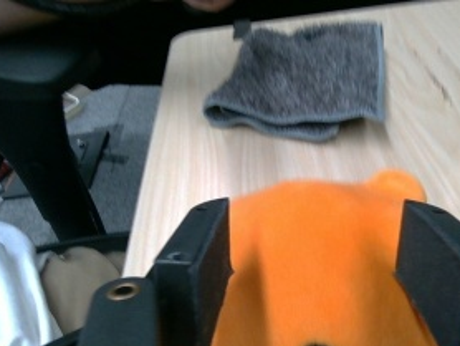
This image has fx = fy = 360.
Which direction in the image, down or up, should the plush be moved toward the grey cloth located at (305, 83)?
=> up
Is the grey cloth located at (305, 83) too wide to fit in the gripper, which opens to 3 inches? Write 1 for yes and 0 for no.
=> 1
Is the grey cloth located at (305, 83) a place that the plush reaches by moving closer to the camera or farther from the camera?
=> farther
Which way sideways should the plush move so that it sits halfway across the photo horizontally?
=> left
